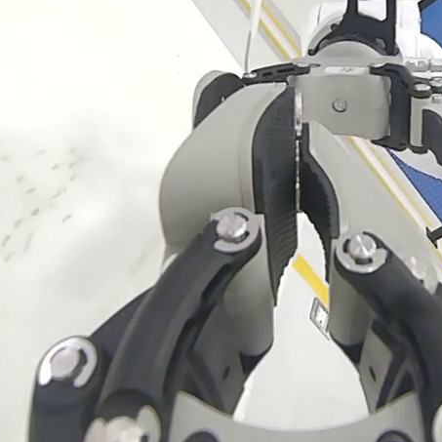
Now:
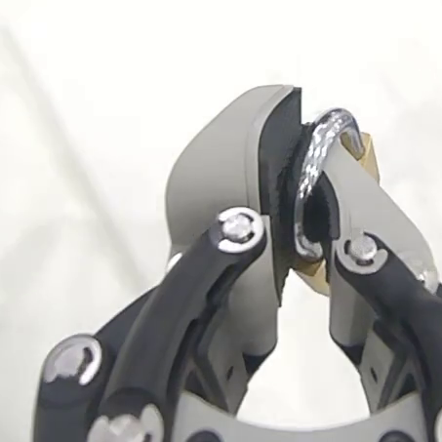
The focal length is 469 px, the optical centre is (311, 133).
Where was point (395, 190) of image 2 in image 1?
hidden
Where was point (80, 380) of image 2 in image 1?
on the gripper
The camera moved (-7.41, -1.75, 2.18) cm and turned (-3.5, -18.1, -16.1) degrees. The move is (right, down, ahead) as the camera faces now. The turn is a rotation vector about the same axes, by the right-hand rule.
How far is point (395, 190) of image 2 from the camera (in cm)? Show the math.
Same point in image 1: hidden, so can't triangulate
Depth by eye ≈ 43.0 cm
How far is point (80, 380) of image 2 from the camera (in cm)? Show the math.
Same point in image 1: it moves with the camera, so can't triangulate
Depth by eye ≈ 6.9 cm
